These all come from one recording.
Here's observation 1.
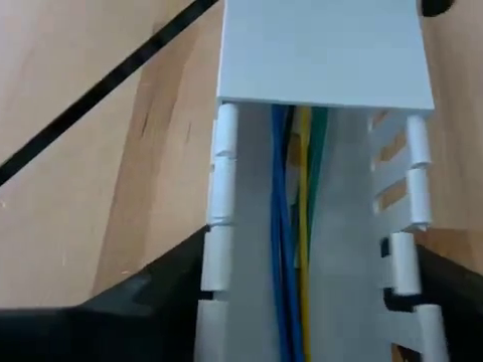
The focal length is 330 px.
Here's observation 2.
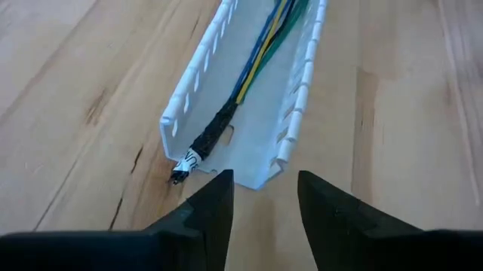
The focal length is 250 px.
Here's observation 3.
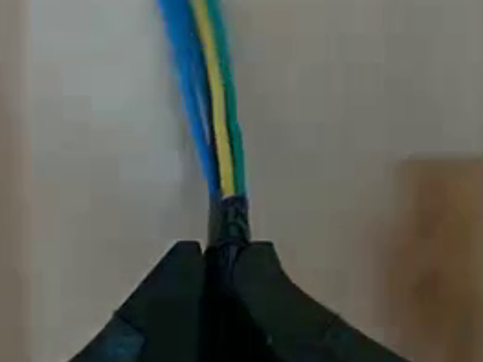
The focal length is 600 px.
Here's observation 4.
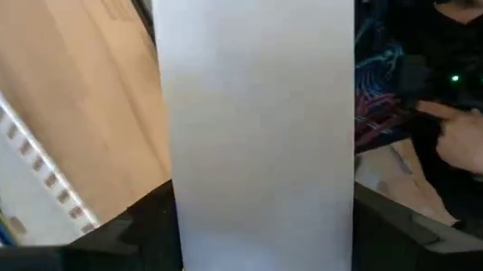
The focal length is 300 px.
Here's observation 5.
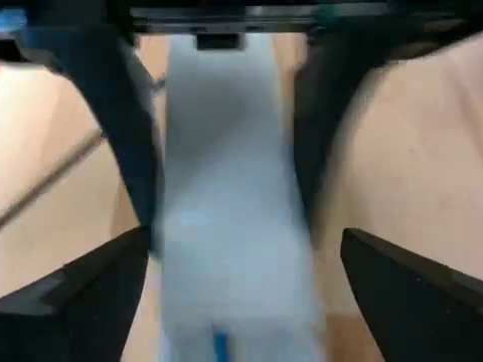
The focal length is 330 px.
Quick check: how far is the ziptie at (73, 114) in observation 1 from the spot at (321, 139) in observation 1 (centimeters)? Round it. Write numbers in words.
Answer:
Eight centimetres
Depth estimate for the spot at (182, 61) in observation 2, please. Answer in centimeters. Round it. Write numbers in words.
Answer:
Seventeen centimetres
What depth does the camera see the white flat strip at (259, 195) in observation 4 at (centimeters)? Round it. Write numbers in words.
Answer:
Eight centimetres
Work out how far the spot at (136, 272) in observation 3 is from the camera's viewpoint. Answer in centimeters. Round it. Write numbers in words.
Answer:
Fourteen centimetres
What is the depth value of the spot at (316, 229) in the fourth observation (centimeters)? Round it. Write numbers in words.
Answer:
Eight centimetres
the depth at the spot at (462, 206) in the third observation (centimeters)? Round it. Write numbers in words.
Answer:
Seventeen centimetres
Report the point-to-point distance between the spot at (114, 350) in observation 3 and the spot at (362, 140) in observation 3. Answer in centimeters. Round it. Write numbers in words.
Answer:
Eleven centimetres
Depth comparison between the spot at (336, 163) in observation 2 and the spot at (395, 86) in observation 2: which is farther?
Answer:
The spot at (395, 86) in observation 2
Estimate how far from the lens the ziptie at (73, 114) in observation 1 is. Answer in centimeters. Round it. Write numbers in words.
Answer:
Eleven centimetres
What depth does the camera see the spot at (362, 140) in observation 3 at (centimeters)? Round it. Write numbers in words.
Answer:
Sixteen centimetres
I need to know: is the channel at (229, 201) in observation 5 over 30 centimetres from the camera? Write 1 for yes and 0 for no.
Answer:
0
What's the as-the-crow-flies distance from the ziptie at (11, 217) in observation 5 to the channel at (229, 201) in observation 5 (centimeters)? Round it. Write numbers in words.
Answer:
Thirteen centimetres
